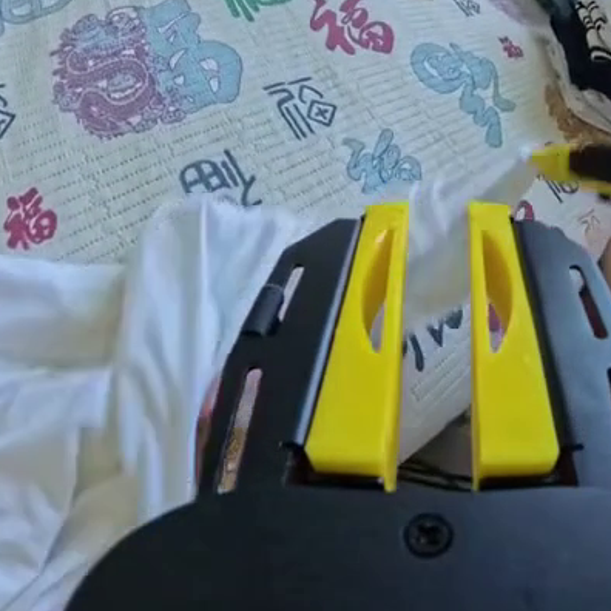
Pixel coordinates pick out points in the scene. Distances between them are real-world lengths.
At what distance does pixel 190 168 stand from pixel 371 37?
42.6cm

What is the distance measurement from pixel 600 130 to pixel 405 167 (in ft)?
2.125

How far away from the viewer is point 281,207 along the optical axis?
0.571 meters

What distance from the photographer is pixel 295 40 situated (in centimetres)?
64.1

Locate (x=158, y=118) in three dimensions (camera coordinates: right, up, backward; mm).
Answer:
(-214, 238, -554)

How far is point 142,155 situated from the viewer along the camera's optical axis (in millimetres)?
540

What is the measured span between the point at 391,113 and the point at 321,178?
0.186 metres

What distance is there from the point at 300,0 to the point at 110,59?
357 millimetres

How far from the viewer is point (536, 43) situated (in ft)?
2.769

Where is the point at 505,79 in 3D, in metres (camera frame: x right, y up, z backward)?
(0.413, 0.478, -0.767)

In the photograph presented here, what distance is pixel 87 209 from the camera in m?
0.510

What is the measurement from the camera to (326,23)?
26.23 inches

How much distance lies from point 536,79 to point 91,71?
906 mm

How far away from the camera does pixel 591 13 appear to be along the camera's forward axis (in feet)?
2.275

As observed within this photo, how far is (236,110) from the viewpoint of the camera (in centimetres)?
58.7

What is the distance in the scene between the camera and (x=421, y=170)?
64.2 cm

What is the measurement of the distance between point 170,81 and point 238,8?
0.657ft

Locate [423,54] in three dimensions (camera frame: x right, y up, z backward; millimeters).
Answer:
(208, 477, -713)
